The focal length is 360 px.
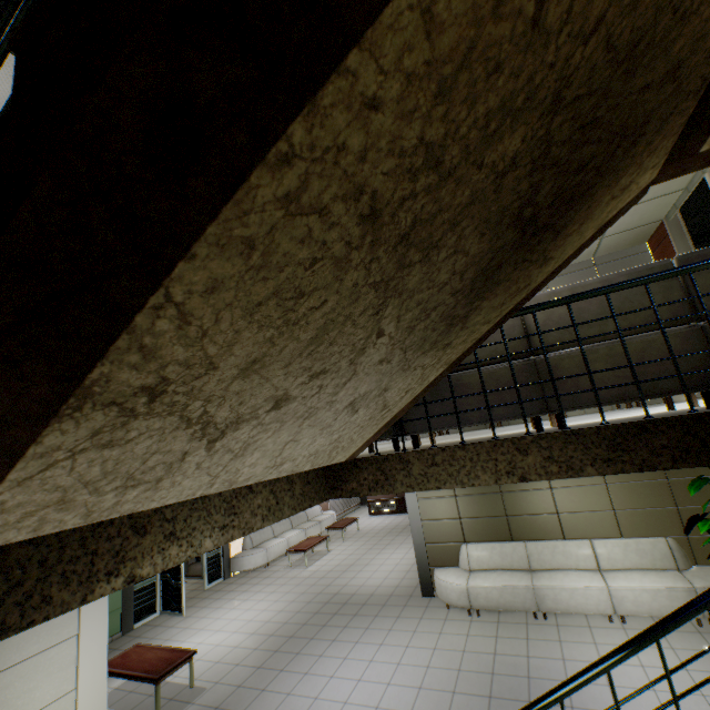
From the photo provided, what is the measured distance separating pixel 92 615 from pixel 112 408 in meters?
4.72

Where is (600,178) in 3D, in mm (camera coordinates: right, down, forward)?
(1186, -854, 1713)

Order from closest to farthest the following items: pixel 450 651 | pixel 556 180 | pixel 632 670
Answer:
pixel 556 180, pixel 632 670, pixel 450 651

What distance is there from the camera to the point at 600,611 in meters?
6.20

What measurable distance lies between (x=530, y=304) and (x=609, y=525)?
662 centimetres

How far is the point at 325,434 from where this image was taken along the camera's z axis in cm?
205

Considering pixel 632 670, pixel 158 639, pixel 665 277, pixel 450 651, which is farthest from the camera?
pixel 158 639

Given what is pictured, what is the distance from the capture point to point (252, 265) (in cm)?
79

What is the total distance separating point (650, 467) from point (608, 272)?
711 cm

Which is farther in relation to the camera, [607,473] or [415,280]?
[607,473]

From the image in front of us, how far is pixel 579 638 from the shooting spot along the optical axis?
230 inches

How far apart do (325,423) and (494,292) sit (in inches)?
47.1

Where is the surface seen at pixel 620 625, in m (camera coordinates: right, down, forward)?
(4.52, 4.59, 6.04)

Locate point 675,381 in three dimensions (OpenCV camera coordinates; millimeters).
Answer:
(2222, 181, 2465)

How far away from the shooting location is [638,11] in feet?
3.15

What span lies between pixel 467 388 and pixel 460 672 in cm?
525

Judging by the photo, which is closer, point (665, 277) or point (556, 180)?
point (556, 180)

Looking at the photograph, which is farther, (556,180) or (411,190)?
(556,180)

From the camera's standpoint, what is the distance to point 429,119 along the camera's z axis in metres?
0.79

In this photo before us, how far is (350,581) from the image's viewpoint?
9719 millimetres

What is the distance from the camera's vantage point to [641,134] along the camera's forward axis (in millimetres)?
1626

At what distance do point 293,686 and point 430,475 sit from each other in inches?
221

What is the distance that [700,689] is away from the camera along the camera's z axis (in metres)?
4.49
